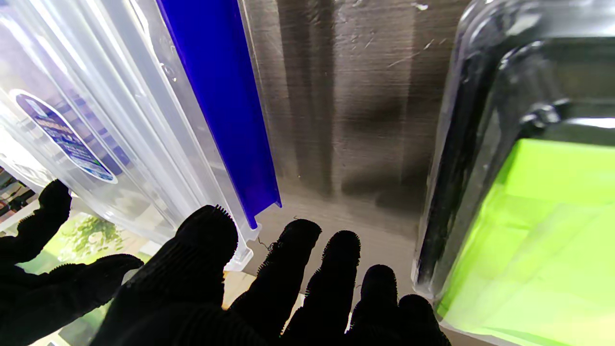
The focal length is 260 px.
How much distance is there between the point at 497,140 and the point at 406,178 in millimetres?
80

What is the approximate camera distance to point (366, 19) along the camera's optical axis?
9.7 cm

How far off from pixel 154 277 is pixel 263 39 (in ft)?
0.349

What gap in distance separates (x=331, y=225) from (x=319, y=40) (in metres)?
0.138

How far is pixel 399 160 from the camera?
5.39 inches

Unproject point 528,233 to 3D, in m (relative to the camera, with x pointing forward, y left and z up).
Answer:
(0.072, -0.063, -0.014)

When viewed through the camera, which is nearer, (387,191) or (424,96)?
(424,96)

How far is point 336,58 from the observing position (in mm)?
112

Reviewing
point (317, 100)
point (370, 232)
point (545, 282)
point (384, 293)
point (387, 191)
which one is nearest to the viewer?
point (545, 282)

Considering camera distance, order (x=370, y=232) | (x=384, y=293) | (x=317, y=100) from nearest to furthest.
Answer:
(x=384, y=293), (x=317, y=100), (x=370, y=232)

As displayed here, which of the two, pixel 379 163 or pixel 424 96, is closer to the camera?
pixel 424 96

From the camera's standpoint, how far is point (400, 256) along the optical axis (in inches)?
7.97

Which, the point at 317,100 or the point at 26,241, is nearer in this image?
the point at 317,100

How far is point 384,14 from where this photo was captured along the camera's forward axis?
3.67 inches

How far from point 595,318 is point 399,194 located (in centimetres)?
8.9

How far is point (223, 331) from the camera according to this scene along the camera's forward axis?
0.176 ft

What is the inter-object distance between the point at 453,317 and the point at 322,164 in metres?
0.103

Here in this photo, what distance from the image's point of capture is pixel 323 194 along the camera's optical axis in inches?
7.29

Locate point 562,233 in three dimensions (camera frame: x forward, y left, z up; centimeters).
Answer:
(6.7, -6.8, -1.3)

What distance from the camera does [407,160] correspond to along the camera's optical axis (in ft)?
0.442

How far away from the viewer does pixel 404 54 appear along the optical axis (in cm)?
10.0

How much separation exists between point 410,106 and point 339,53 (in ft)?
0.125

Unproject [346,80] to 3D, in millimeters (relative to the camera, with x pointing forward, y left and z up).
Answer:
(117, -21, 46)
